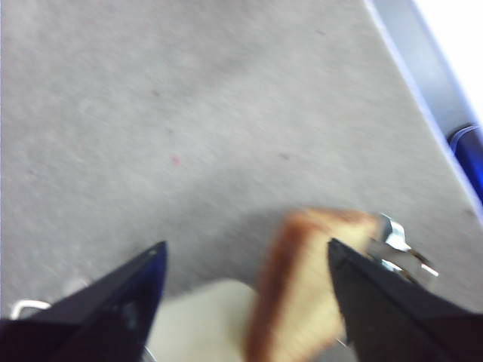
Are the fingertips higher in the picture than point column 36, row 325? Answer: Yes.
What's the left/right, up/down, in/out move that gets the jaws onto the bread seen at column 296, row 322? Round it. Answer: Right 3 cm, down 8 cm, forward 5 cm.
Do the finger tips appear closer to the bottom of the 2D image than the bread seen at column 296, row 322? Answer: No.
